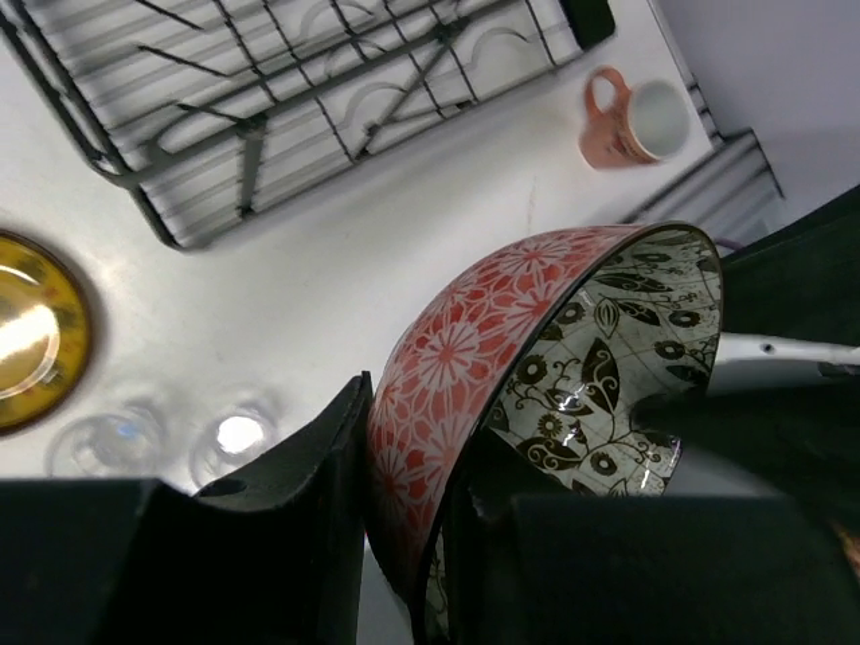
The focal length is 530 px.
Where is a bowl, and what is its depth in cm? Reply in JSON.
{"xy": [574, 323], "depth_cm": 16.3}
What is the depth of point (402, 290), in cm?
47.3
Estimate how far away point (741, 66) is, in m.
0.554
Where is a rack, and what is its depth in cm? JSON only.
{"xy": [219, 108], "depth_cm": 40.7}
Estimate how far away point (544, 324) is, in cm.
8.7
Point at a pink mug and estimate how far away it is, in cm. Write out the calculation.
Pixel: (642, 128)
Endpoints: (588, 115), (688, 126)
Size in pixels = √((688 − 588)² + (126 − 115)²) = 101 px
Real size ≈ 9.1 cm
Distance from the camera = focal length × real size / size in pixels = 530 × 9.1 / 101 = 47.8 cm
